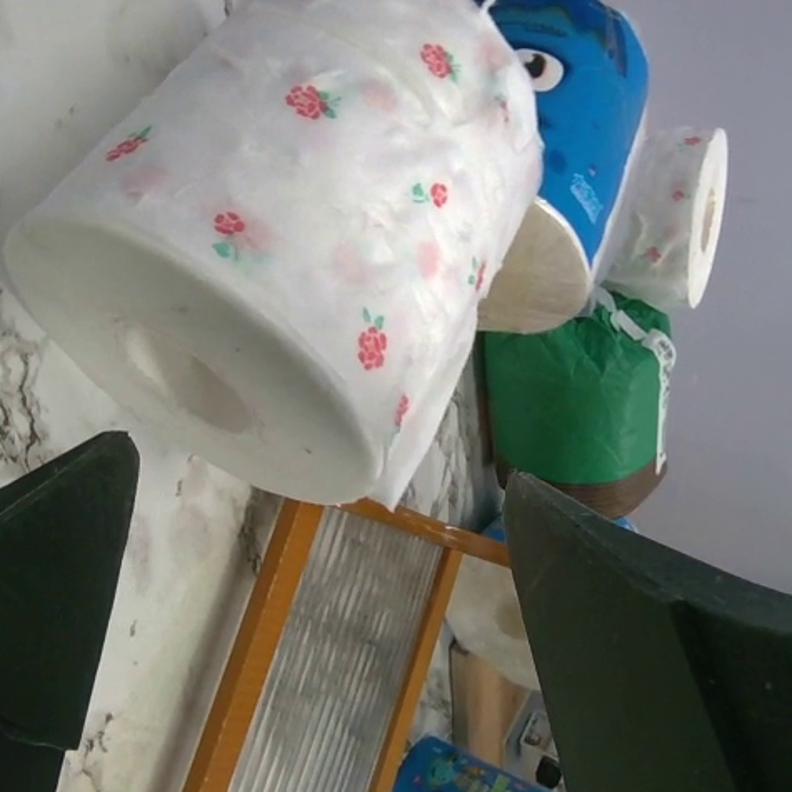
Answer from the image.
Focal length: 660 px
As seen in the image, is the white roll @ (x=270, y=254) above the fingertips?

yes

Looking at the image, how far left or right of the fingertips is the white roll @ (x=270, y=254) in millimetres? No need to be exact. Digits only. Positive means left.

+7

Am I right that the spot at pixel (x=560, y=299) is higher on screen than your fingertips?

yes

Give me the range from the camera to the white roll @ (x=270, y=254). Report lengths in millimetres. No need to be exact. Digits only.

128

